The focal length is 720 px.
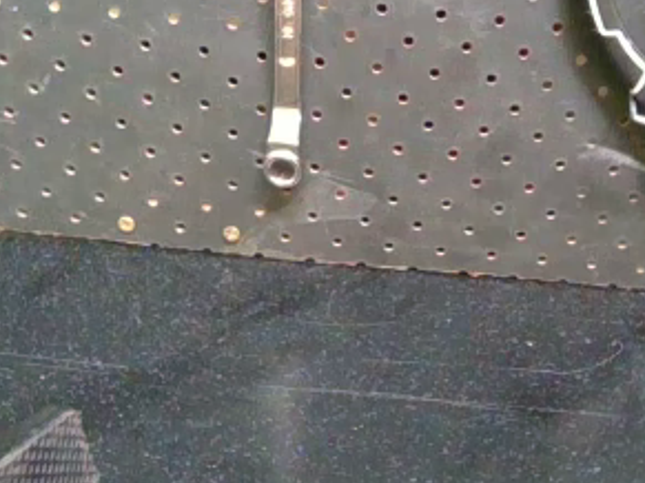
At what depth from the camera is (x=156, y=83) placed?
0.332 meters

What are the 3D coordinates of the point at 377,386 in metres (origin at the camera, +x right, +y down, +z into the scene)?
(0.024, 0.060, 0.303)

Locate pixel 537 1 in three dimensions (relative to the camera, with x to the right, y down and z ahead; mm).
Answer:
(92, -103, 292)

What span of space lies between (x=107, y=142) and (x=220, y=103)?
0.059 metres

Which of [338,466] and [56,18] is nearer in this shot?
[338,466]

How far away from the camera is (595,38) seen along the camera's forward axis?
29.6 centimetres

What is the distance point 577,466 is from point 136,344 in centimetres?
18.7

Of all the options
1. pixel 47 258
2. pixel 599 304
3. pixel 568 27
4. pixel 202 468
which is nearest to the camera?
pixel 202 468

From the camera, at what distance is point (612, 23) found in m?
0.280

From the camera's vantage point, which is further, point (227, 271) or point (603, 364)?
point (227, 271)

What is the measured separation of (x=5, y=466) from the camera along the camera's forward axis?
0.092 m

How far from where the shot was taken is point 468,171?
33.5 cm

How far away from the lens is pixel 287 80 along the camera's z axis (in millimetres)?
319

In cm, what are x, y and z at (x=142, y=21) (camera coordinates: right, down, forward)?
(-7.7, -9.6, 31.8)

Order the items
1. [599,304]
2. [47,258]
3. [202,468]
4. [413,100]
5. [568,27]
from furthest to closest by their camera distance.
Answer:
[47,258], [599,304], [413,100], [568,27], [202,468]

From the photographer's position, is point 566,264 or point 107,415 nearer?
point 107,415

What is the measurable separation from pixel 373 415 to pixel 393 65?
5.88 inches

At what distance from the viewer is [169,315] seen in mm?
337

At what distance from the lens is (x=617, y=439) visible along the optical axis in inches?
11.02

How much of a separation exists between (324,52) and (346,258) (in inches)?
4.18

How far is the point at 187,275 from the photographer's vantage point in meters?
0.359

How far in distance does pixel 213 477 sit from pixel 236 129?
15.3cm

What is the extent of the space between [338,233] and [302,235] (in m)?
0.018
